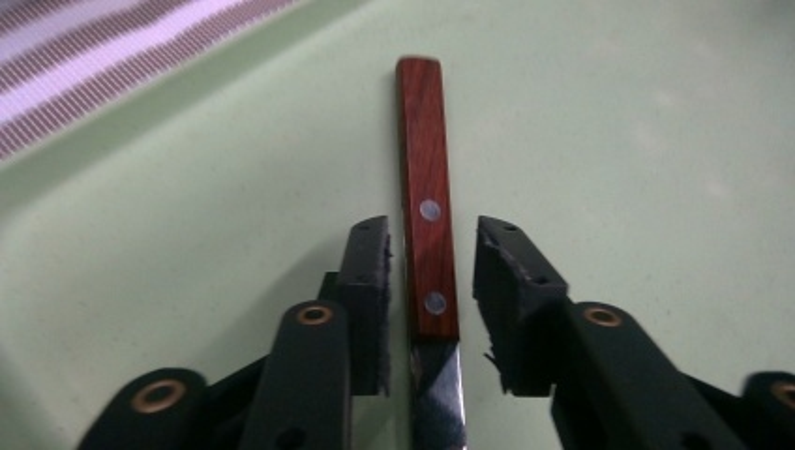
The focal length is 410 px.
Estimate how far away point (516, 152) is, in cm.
14.5
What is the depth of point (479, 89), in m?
0.155
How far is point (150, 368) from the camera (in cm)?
10.0
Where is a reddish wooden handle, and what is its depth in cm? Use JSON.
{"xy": [420, 98], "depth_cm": 12.7}
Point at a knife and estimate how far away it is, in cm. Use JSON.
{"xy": [437, 398], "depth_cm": 8.7}
